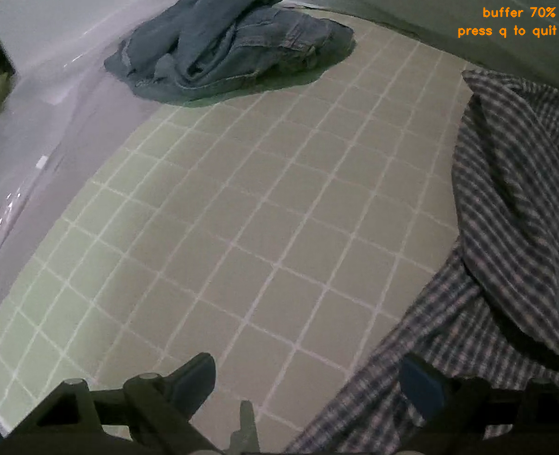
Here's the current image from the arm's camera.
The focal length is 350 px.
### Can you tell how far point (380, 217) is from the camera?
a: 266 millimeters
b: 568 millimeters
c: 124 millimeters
a

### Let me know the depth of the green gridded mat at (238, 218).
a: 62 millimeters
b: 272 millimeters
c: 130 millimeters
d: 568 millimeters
b

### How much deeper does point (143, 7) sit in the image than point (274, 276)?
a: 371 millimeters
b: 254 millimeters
b

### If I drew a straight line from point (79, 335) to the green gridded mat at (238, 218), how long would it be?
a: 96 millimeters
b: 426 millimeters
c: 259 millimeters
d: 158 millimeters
d

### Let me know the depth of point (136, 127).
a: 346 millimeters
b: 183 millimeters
a

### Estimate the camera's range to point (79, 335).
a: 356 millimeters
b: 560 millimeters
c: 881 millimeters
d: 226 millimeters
d

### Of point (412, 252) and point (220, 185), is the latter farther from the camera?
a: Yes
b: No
a

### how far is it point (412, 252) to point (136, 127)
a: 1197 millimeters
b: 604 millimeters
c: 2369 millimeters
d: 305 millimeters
d

